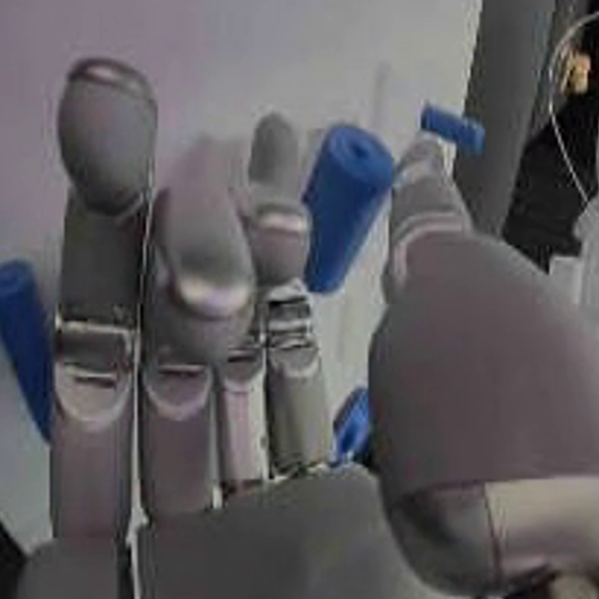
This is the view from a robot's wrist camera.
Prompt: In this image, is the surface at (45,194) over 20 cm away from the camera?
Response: no

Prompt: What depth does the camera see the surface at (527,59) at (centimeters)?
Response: 45 cm.

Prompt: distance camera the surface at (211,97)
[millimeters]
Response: Looks like 135 mm.

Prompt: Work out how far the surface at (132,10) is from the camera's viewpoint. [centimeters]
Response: About 10 cm.

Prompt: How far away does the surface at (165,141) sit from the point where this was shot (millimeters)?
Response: About 128 mm.

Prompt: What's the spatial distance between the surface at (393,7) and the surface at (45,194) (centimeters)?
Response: Somewhere around 19 cm.

